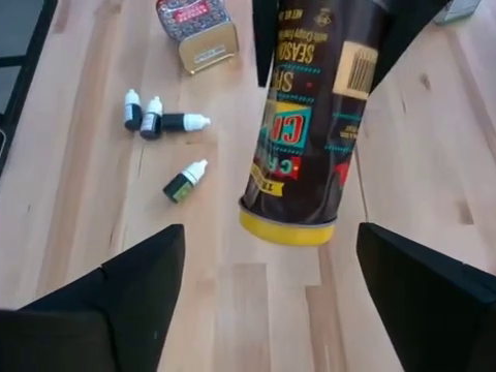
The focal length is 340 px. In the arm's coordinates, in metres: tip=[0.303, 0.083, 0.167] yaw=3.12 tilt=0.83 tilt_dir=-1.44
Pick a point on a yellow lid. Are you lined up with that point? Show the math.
Yellow lid: pixel (277, 233)
Going straight down, the gripper lands at: (297, 306)
Gap right in the picture ≈ -0.003 m
Gap up in the picture ≈ 0.016 m
Picture right, in the arm's axes = (cos(yaw), sin(yaw)) = (cos(3.12), sin(3.12)) = (-1.000, 0.022)
Picture up, in the arm's axes = (-sin(yaw), cos(yaw)) = (-0.022, -1.000)
Move = gap right · picture right + gap up · picture up = -0.003 · (-1.000, 0.022) + 0.016 · (-0.022, -1.000) = (0.003, -0.016) m
Target = tip + move = (0.303, 0.083) + (0.003, -0.016) = (0.306, 0.067) m
Distance to move = √(0.003² + (-0.016)²) = 0.016 m
Lined up (within 0.02 m)? 0.016 < 0.02, so yes
